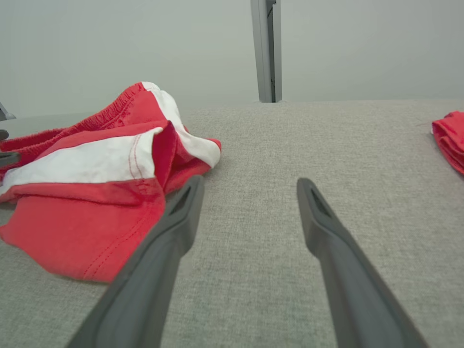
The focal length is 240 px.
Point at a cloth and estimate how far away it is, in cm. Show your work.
Pixel: (90, 181)
Edges: (15, 245), (157, 86)
Span in pixels = √((157 − 15)² + (245 − 86)²) = 213 px
Physical span ≈ 15.1 cm
Distance = focal length × physical span ÷ span in pixels = 240 × 15.1 ÷ 213 = 17.0 cm
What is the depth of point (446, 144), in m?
0.213
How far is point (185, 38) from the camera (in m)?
0.595
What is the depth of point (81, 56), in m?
0.662
